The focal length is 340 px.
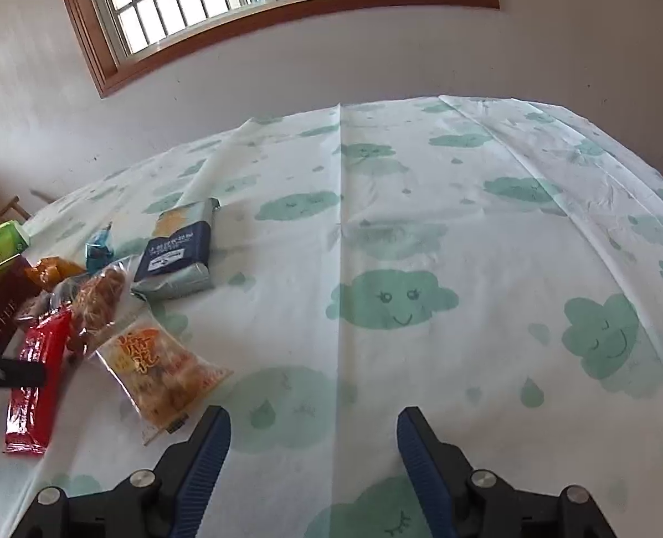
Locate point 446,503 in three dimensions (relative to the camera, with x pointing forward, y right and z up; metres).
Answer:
(0.063, 0.029, -0.054)

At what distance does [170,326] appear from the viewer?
0.193 meters

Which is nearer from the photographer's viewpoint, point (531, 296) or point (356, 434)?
point (356, 434)

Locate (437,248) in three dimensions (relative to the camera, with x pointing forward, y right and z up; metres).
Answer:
(0.202, 0.065, 0.014)

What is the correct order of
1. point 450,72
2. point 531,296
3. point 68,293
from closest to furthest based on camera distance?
point 531,296
point 68,293
point 450,72

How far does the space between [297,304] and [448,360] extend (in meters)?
0.086

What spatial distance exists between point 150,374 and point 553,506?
0.170 metres

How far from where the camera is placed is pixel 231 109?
114.8 cm

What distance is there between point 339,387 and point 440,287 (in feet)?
0.254

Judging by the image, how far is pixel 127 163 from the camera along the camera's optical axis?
128.2cm

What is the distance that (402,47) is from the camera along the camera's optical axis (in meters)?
0.970

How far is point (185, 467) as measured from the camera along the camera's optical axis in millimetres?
71

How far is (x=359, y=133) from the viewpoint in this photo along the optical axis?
0.397m

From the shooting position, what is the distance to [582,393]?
112 mm

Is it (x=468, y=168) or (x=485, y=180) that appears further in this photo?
(x=468, y=168)

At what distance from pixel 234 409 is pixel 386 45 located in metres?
1.205

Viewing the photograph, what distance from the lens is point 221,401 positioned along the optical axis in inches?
5.71

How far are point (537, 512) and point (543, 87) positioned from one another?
1401mm

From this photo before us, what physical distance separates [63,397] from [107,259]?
15.5 cm

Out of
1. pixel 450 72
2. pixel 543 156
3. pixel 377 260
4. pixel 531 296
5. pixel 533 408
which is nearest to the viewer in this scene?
pixel 533 408

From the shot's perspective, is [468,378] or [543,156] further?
[543,156]

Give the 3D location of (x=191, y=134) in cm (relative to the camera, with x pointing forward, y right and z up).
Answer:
(121.1, -54.5, 56.0)

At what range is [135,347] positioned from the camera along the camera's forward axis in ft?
0.517
